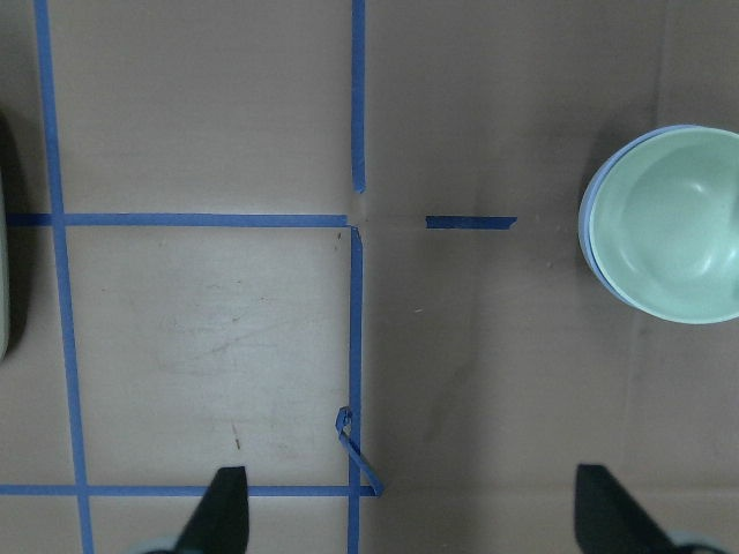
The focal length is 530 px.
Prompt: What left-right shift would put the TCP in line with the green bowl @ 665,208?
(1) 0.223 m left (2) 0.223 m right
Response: 2

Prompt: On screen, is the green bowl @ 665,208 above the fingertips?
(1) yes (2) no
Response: 1

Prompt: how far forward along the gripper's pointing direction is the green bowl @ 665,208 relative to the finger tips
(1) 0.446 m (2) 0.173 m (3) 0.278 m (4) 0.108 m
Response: 3

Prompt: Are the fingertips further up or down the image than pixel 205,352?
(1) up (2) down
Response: 2

